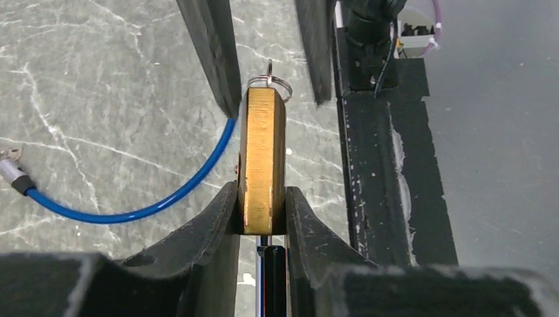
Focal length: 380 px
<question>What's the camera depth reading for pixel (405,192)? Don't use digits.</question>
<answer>nineteen inches</answer>
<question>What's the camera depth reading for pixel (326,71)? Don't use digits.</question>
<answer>four inches</answer>
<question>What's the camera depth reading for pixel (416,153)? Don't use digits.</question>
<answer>twenty inches</answer>
